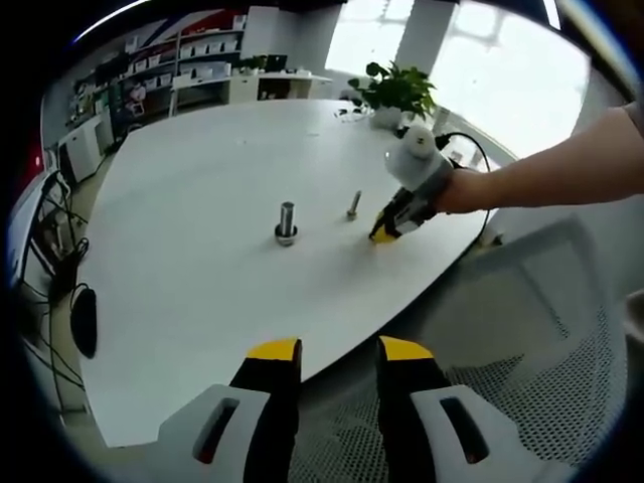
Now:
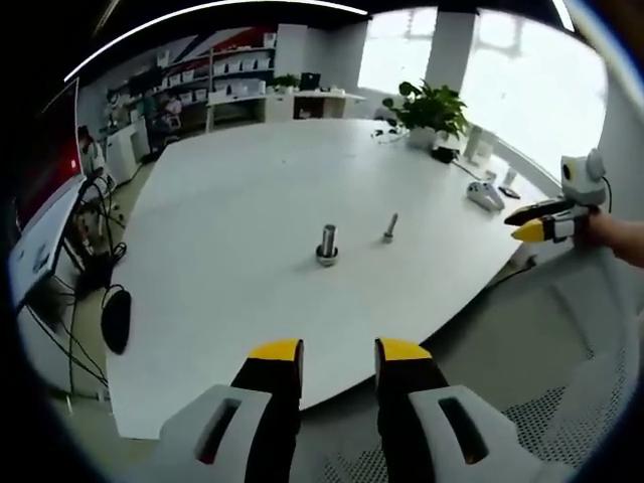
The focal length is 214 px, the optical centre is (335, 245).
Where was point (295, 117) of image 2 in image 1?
[259, 98]
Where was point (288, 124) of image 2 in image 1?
[251, 105]
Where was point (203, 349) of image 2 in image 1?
[169, 342]
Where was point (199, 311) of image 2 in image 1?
[162, 302]
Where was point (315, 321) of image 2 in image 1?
[278, 304]
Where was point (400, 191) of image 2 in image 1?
[363, 169]
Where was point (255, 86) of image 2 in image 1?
[220, 68]
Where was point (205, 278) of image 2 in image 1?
[166, 266]
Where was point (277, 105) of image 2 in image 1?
[241, 87]
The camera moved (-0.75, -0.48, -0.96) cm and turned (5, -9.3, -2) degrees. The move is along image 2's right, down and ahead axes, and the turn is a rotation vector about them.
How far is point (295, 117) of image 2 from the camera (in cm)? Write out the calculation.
Same point in image 1: (259, 98)
Lens distortion: too large to triangulate
Depth ≈ 357.9 cm
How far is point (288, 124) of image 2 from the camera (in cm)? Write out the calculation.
Same point in image 1: (251, 105)
Lens distortion: too large to triangulate
Depth ≈ 99.2 cm
